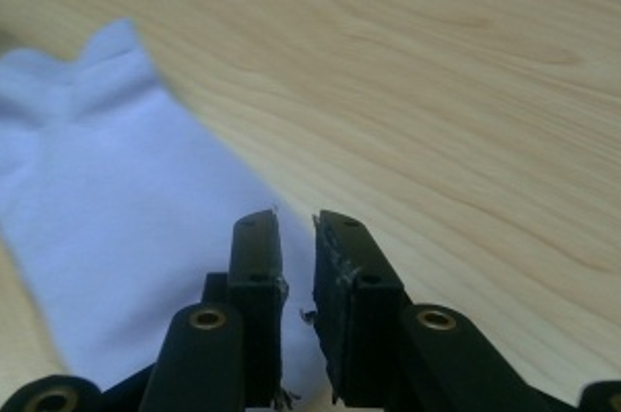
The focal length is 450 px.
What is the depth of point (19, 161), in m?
0.182
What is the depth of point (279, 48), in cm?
21.4
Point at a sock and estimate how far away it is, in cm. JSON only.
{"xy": [110, 192], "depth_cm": 16.8}
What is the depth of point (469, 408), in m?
0.052
